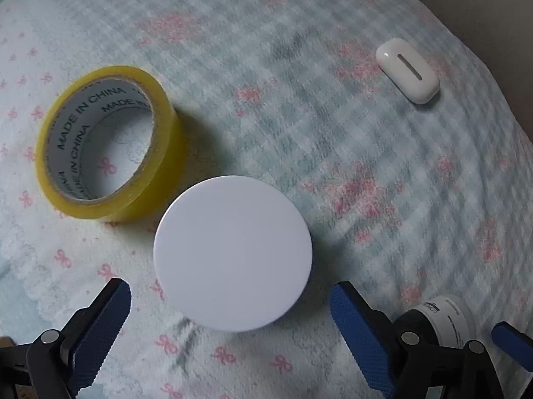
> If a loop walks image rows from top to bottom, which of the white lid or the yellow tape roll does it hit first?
the yellow tape roll
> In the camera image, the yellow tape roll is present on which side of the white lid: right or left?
left
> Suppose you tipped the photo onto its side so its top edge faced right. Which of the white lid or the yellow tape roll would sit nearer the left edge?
the white lid
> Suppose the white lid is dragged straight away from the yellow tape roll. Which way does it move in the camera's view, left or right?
right
